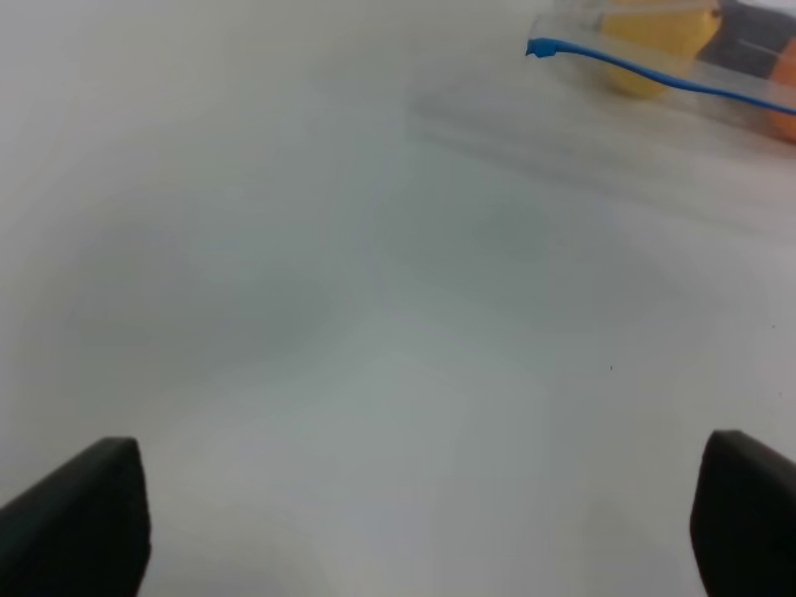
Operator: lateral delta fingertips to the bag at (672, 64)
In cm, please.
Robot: 16.4 centimeters to the right
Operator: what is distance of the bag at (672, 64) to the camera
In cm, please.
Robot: 47.0 centimeters
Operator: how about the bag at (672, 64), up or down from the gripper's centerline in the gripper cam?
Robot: up
